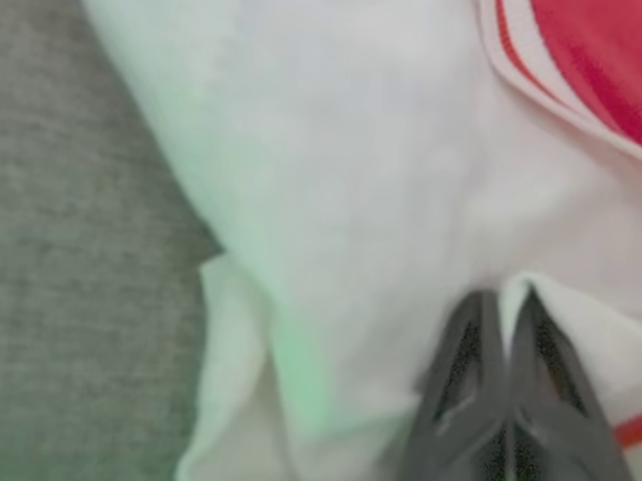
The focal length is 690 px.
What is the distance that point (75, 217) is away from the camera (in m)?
0.093

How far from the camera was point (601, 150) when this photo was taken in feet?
0.384

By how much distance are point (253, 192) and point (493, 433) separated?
39 mm

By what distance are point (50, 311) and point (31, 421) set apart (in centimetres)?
1.2

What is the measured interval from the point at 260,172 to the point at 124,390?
3.0 centimetres

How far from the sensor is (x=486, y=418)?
0.241ft

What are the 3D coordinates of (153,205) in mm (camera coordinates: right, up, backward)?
(-20, 5, -96)

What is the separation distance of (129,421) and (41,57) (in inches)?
1.79

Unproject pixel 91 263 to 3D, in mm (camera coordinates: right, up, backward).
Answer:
(-26, -2, -92)

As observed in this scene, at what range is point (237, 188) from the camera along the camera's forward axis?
0.284 feet

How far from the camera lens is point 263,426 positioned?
0.087 meters

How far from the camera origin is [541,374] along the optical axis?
80 mm

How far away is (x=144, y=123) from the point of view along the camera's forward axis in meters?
0.099

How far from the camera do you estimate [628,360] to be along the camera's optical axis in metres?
0.086

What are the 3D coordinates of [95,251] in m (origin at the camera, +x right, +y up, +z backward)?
(-0.026, -0.001, -0.093)

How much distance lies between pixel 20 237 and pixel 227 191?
0.076ft

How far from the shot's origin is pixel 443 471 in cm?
6.9
